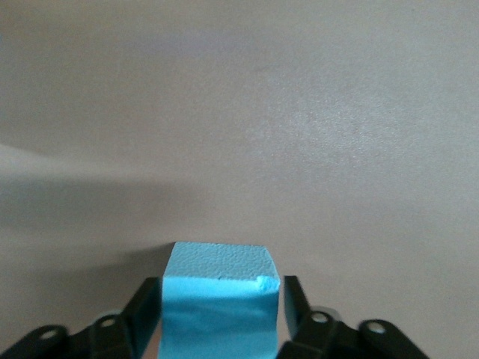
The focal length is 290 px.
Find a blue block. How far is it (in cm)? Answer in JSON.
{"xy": [220, 293], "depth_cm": 14.3}
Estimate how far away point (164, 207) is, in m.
0.184
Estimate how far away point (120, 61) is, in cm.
17.5
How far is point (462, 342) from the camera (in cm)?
21.5
